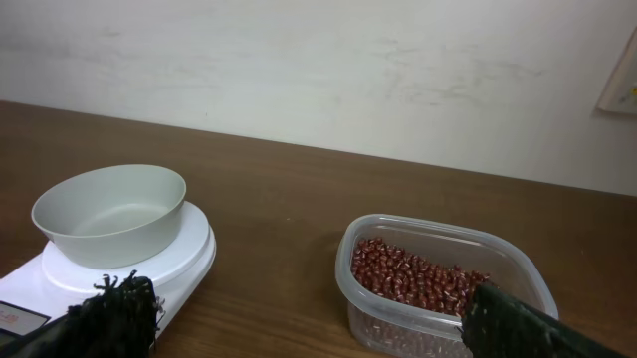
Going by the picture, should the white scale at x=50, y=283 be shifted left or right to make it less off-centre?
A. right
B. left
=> A
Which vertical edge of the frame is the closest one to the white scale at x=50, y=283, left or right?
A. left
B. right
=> A
